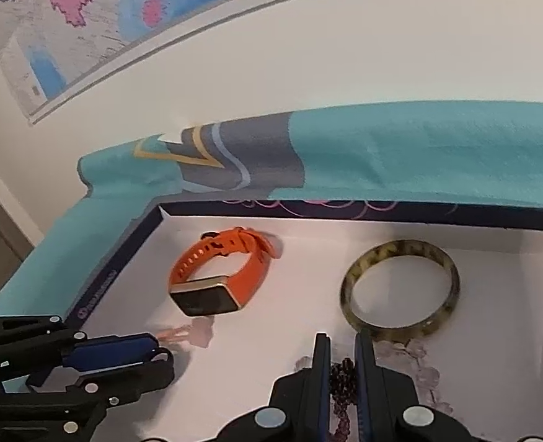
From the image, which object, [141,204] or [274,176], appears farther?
[141,204]

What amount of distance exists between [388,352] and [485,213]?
0.084 m

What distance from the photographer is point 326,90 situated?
11.18 inches

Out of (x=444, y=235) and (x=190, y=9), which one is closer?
(x=444, y=235)

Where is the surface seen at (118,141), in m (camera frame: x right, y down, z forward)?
(-0.221, -0.113, 0.505)

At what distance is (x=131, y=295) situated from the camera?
0.277m

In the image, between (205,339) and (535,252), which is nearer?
(535,252)

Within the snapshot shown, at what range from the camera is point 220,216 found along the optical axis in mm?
281

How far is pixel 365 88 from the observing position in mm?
264

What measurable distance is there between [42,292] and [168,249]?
201mm

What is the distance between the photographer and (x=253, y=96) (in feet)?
1.076

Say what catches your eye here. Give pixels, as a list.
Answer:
- purple beaded bracelet [342, 380]

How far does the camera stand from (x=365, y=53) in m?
0.245

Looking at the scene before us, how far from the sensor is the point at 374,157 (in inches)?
10.72

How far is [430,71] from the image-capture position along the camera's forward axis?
0.226 metres

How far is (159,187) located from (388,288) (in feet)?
1.090

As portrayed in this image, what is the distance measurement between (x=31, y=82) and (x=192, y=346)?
59.3 cm

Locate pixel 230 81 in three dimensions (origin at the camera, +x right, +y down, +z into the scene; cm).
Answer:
(-4.0, -12.6, 32.9)
